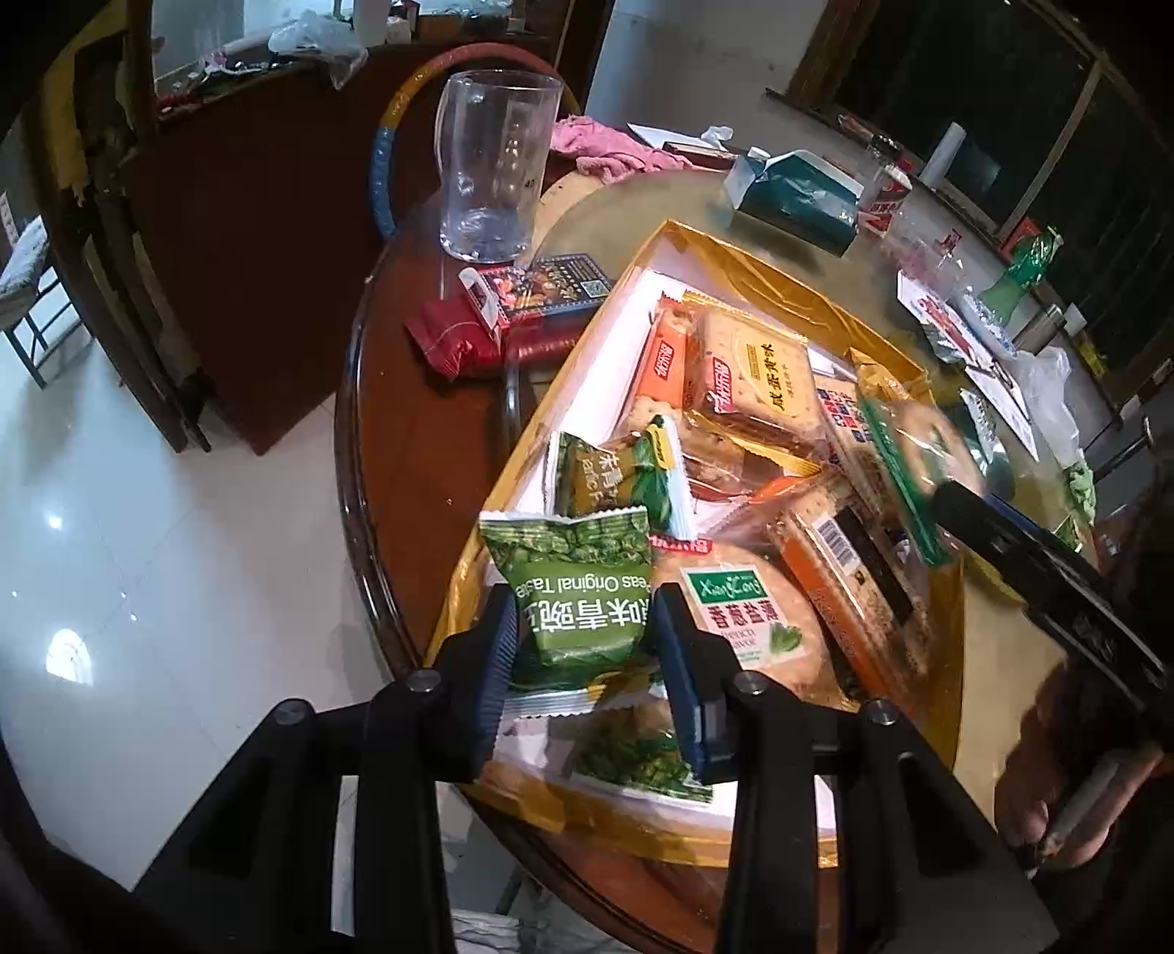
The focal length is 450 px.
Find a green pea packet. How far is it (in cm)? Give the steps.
Location: (577, 574)
Endpoints: (564, 517), (570, 690)
Apparent size = sqrt((570 - 564)^2 + (690 - 517)^2) = 173 px
True size ≈ 4.6 cm
Distance from the camera = focal length * true size / apparent size = 450 * 4.6 / 173 = 12.0 cm
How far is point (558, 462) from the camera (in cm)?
16.4
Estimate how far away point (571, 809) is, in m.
0.11
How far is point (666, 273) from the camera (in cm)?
26.5
